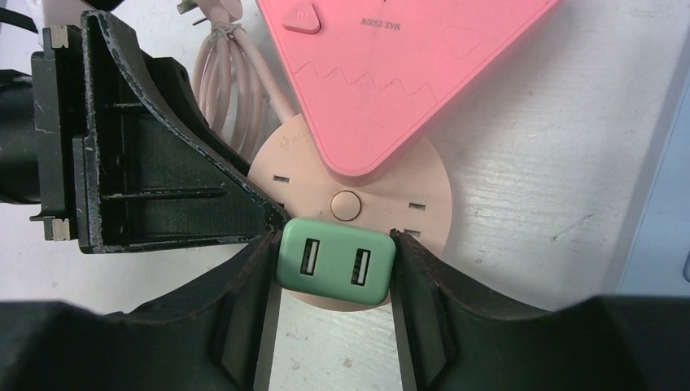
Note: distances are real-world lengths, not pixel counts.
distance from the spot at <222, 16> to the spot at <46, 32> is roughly 9.7 cm
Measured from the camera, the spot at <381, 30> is 14.3 cm away.
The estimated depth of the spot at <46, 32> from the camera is 14.3 cm.
